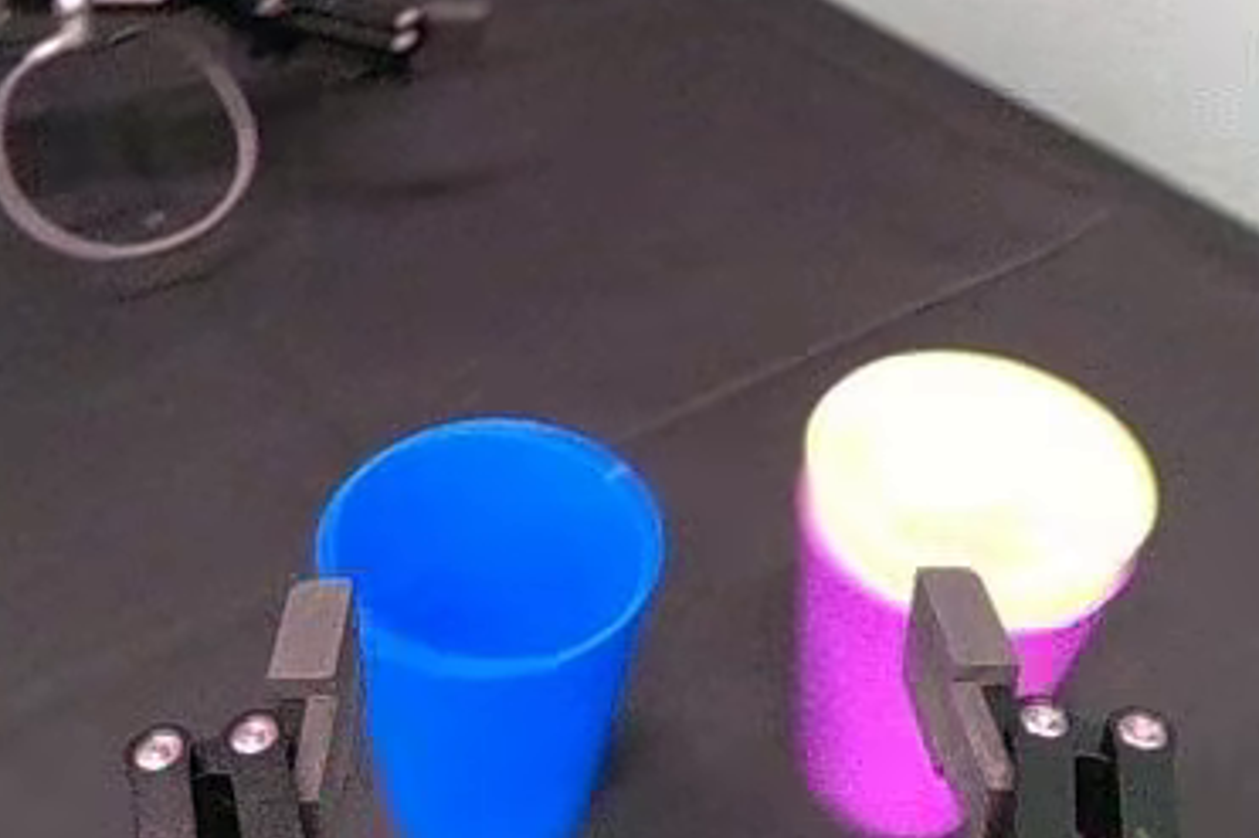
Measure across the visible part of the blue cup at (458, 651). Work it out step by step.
True size ≈ 9.2 cm
Edge pixels: (403, 833), (529, 421)
Size in pixels = √((529 - 403)² + (833 - 421)²) = 431 px
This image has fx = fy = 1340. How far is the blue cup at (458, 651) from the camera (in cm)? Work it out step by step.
Distance = focal length · true size / size in pixels = 1340 · 9.2 / 431 = 28.6 cm
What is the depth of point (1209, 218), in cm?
50.3
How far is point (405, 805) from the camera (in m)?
0.276
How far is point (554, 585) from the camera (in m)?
0.292
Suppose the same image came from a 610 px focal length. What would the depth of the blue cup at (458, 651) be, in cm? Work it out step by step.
Distance = focal length · true size / size in pixels = 610 · 9.2 / 431 = 13.0 cm
